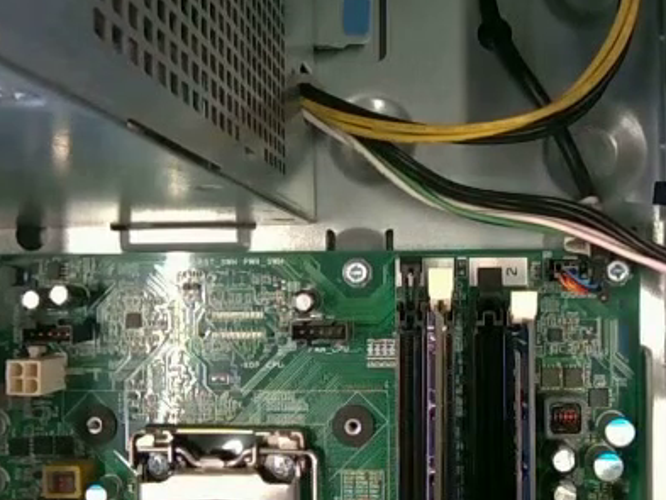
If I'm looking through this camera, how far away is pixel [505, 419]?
The depth is 0.168 m.
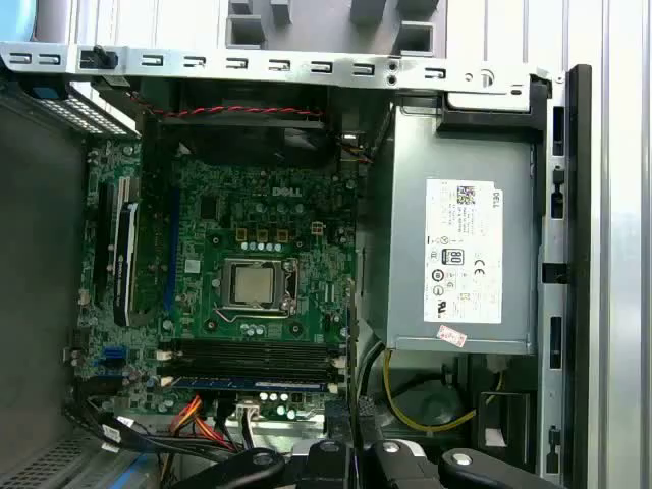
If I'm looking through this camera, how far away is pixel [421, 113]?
The depth is 0.223 m.
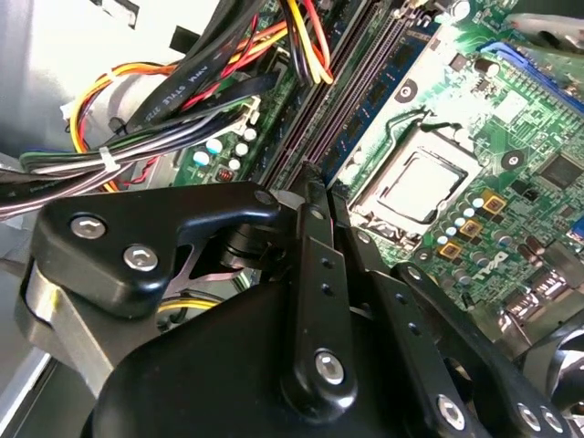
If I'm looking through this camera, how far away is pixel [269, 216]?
The depth is 0.110 m.
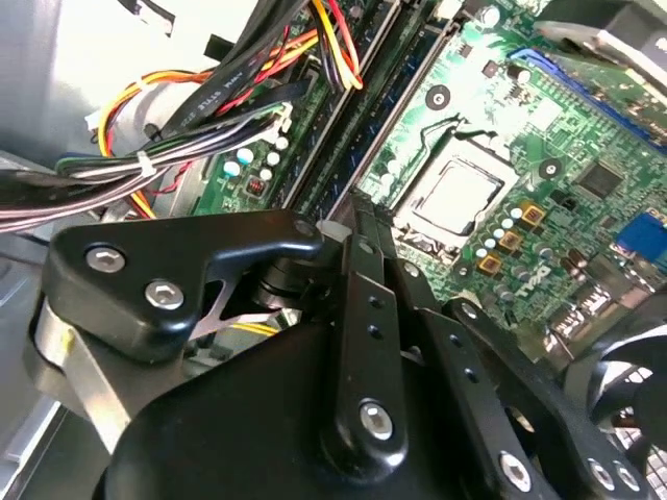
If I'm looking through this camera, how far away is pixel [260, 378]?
The depth is 0.068 m.
